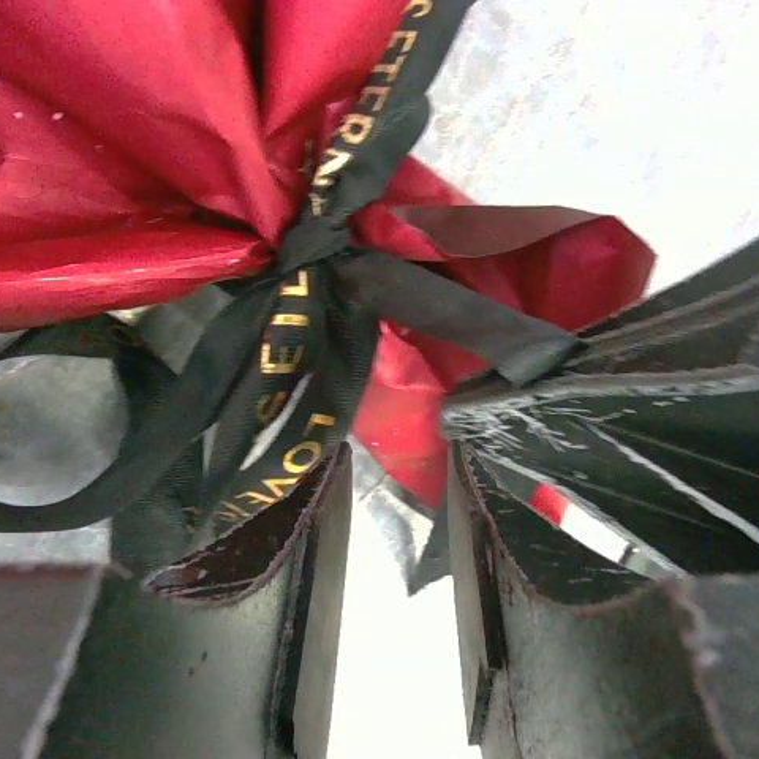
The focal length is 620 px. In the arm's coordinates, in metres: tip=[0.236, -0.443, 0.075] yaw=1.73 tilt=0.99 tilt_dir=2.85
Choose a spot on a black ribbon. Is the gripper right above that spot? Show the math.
Black ribbon: at (279, 367)
Where the gripper would land: (295, 436)
Gap right in the image ~ -0.031 m
Gap up in the image ~ 0.022 m
Image right, in the arm's axes = (cos(yaw), sin(yaw)) = (cos(1.73), sin(1.73)) = (-0.159, 0.987)
Image up, in the arm's axes = (-sin(yaw), cos(yaw)) = (-0.987, -0.159)
Move = gap right * image right + gap up * image up = -0.031 * (-0.159, 0.987) + 0.022 * (-0.987, -0.159) = (-0.017, -0.034) m
New position = tip + move = (0.236, -0.443) + (-0.017, -0.034) = (0.219, -0.477) m
Distance to move = sqrt((-0.017)**2 + (-0.034)**2) = 0.038 m
Lined up (within 0.02 m)? 0.038 >= 0.02, so no
